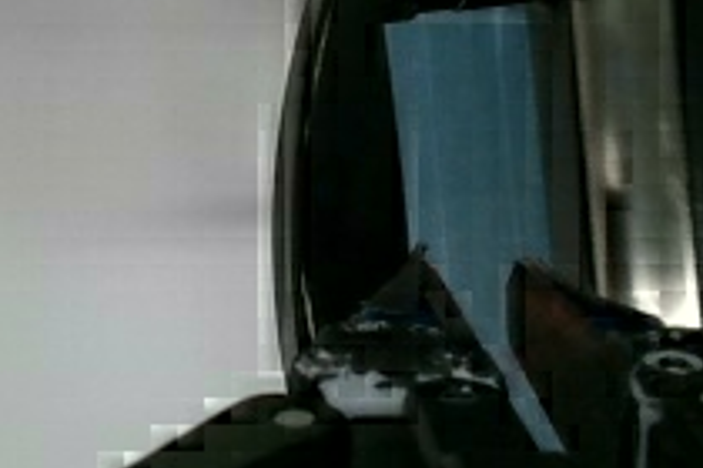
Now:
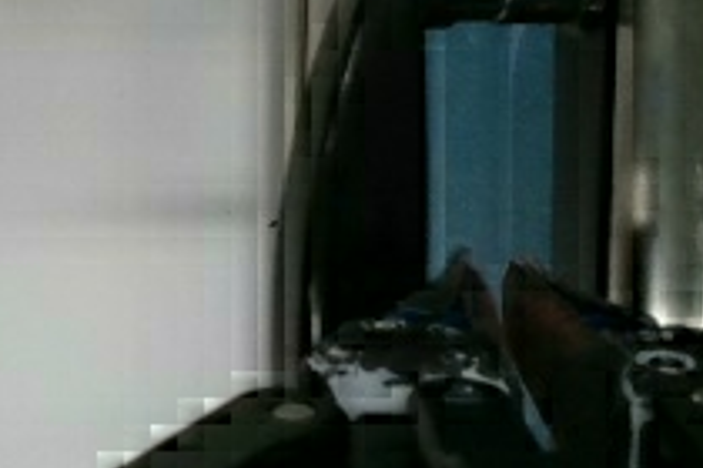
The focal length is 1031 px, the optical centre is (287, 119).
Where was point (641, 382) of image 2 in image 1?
on the gripper
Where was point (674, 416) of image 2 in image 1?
on the gripper
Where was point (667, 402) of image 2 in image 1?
on the gripper
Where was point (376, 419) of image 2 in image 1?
on the gripper
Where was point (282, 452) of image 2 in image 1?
on the gripper
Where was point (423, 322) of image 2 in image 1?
on the gripper
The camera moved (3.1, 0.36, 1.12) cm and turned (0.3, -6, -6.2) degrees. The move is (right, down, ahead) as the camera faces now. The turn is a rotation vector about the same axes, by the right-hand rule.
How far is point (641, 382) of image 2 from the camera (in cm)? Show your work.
In image 1: it moves with the camera, so can't triangulate
Depth ≈ 13.4 cm
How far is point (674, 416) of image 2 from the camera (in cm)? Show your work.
In image 1: it moves with the camera, so can't triangulate
Depth ≈ 12.4 cm
